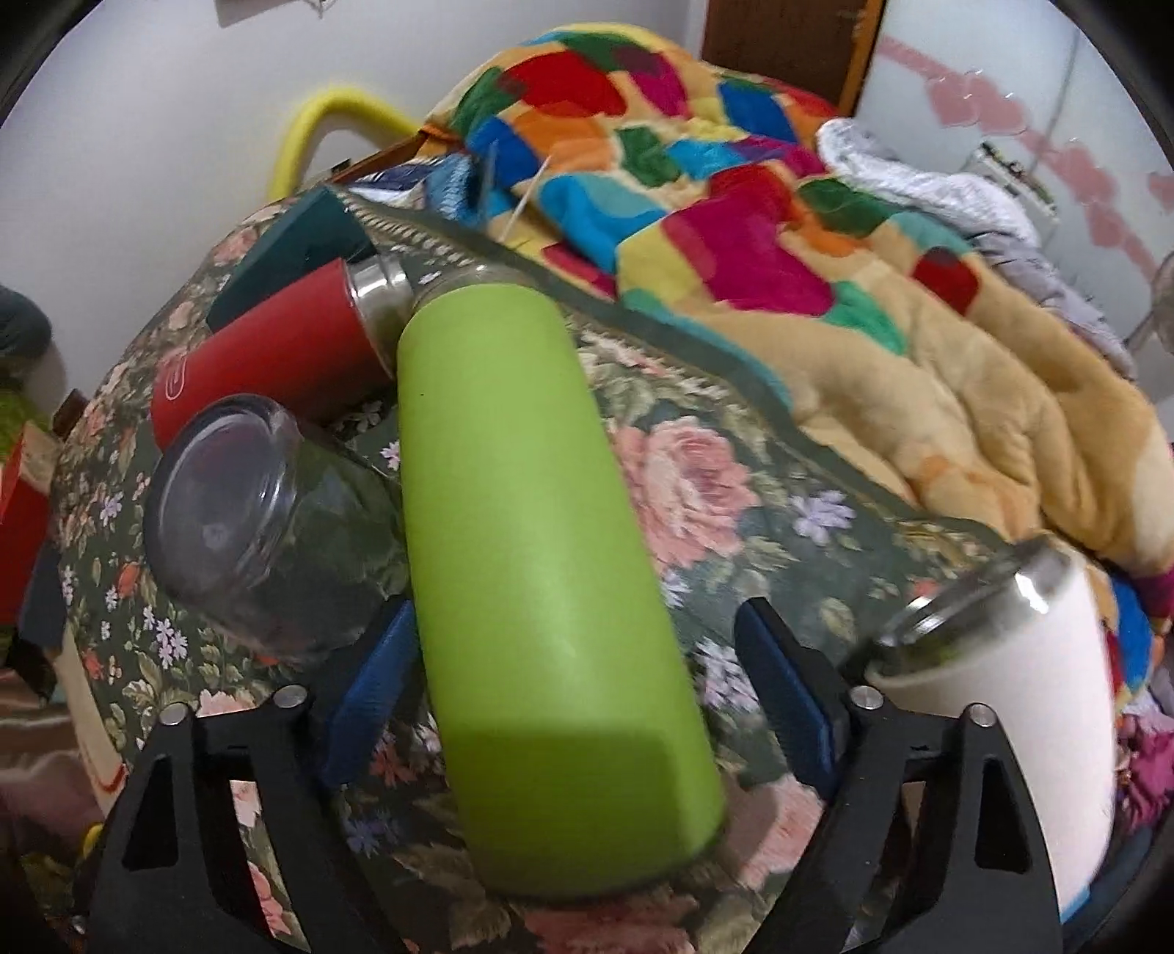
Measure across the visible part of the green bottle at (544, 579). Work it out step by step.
Real size ≈ 5.5 cm
Edges: (417, 616), (645, 550)
Size in the image = √((645 - 417)² + (616 - 550)²) = 237 px
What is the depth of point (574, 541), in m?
0.096
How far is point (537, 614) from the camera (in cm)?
8.7
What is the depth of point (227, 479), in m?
0.084
